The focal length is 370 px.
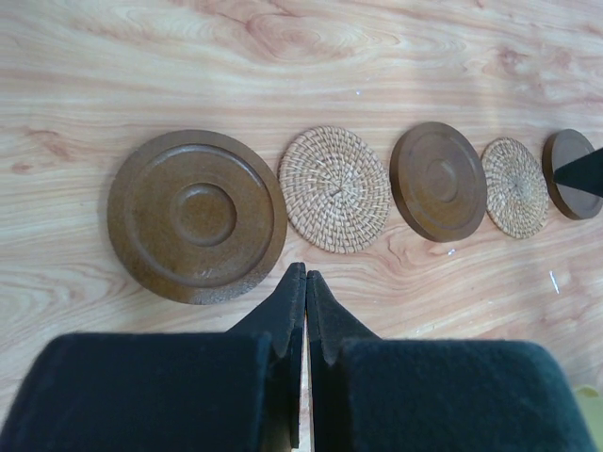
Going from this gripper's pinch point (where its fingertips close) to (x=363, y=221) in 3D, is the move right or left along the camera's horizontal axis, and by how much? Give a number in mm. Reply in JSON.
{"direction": "right", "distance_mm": 44}

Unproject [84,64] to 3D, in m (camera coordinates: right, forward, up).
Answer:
(-0.134, 0.218, 0.099)

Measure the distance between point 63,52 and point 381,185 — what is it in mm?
232

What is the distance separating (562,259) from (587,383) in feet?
0.447

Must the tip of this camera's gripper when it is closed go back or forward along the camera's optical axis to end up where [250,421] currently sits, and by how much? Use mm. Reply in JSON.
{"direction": "back", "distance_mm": 117}

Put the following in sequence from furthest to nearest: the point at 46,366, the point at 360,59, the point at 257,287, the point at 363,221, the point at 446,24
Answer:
the point at 446,24 → the point at 360,59 → the point at 363,221 → the point at 257,287 → the point at 46,366

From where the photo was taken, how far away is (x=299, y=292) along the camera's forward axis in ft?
0.366

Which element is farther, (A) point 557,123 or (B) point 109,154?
(A) point 557,123

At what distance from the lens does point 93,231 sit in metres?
0.208

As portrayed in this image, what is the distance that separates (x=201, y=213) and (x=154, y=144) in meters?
0.049

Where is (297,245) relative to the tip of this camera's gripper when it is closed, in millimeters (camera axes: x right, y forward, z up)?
(-6, 115, 7)

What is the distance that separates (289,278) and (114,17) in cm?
21.6

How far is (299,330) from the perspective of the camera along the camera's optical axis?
84 mm

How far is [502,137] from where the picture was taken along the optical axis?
0.387m

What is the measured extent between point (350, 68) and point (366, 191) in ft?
0.357

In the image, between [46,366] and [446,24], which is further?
[446,24]

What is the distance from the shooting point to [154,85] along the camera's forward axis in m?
0.235

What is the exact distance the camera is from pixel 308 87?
0.289 meters

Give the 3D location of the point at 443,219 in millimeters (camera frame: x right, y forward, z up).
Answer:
(119, 321, 8)

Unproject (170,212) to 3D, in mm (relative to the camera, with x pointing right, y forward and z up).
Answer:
(-83, 221, 10)

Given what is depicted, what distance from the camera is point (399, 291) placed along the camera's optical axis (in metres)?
0.299

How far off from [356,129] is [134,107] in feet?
0.549

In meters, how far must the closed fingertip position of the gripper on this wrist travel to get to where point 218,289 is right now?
0.094

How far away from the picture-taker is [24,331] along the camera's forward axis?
187 millimetres

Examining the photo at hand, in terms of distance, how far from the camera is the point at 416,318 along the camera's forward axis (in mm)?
303

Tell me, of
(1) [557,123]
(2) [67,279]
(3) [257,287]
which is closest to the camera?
(2) [67,279]

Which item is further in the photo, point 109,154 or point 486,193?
point 486,193
